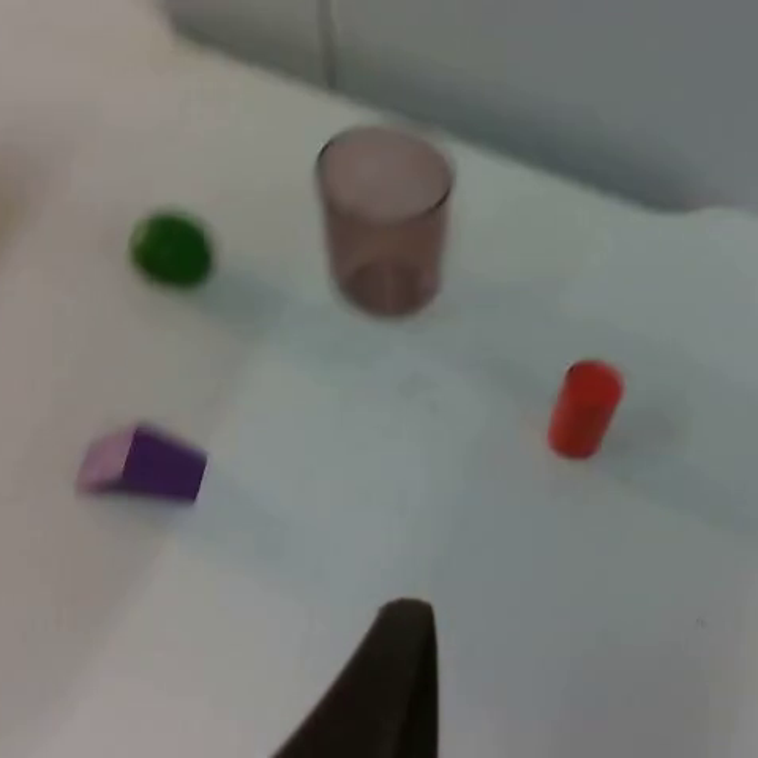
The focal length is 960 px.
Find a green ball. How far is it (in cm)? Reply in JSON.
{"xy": [171, 248], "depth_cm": 49.4}
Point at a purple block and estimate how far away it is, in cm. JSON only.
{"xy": [142, 461], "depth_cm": 45.0}
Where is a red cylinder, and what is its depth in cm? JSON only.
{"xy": [592, 390], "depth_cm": 45.4}
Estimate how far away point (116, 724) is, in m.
0.406
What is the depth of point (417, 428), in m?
0.496
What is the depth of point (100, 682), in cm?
41.4
